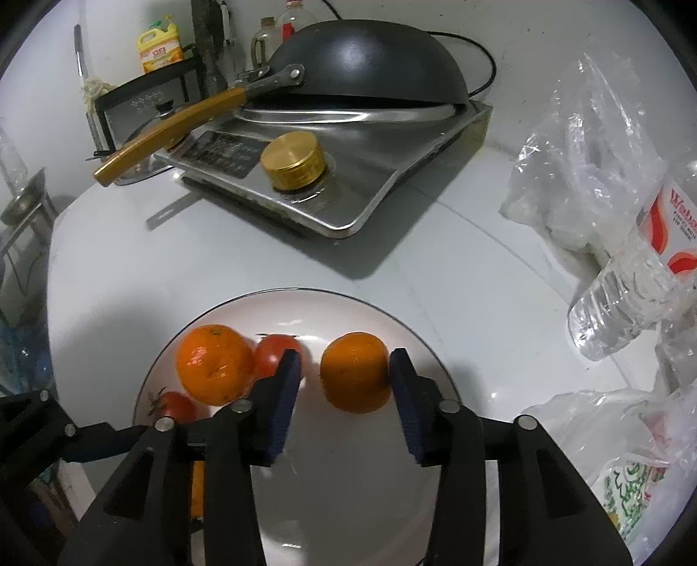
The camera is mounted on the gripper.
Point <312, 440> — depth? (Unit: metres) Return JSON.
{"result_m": 0.127}

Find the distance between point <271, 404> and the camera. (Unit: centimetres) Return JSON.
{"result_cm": 8.1}

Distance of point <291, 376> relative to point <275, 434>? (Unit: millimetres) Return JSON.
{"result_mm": 32}

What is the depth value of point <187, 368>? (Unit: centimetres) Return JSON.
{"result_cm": 11.3}

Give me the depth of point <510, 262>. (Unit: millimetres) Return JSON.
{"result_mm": 216}

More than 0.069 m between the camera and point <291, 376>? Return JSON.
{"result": true}

